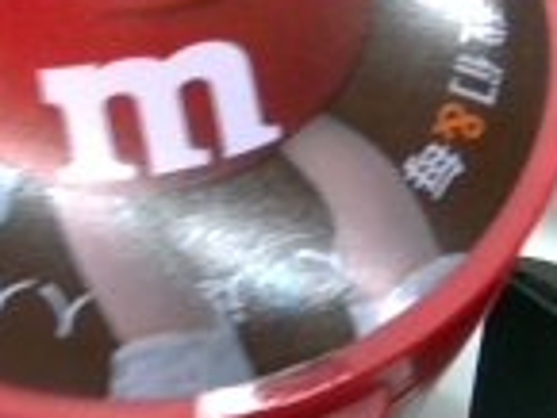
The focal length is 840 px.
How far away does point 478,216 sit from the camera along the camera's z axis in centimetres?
5.6

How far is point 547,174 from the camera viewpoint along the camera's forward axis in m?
0.058

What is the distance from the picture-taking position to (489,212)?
5.6cm

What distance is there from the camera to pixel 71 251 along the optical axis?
0.053m
